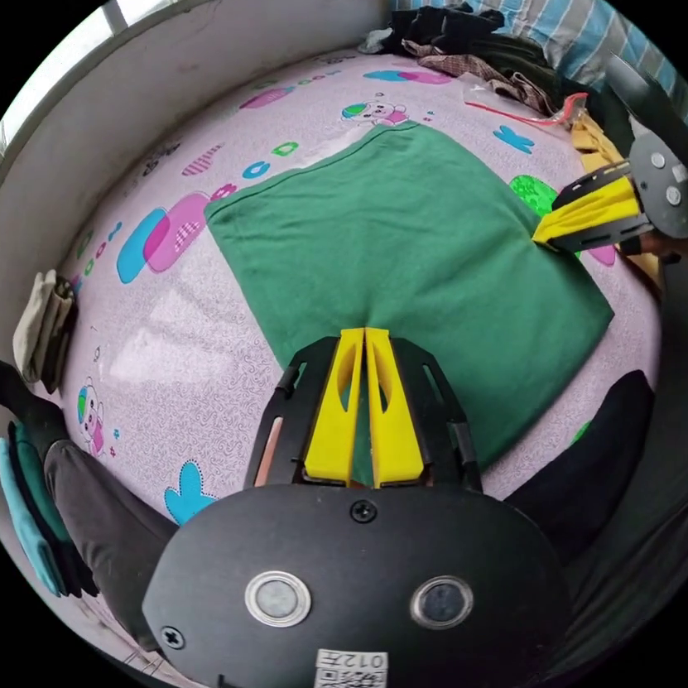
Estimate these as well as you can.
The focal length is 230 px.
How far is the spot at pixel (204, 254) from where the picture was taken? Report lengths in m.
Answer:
around 0.262 metres
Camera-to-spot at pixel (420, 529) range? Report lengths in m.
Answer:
around 0.043 metres
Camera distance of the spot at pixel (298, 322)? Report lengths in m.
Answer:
around 0.211 metres
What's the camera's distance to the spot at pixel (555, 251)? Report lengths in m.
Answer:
around 0.178 metres
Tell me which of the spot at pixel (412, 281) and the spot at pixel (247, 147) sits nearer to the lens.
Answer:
the spot at pixel (412, 281)
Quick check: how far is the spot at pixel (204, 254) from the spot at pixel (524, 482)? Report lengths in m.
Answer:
around 0.446 metres
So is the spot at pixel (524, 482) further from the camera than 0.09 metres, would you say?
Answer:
yep
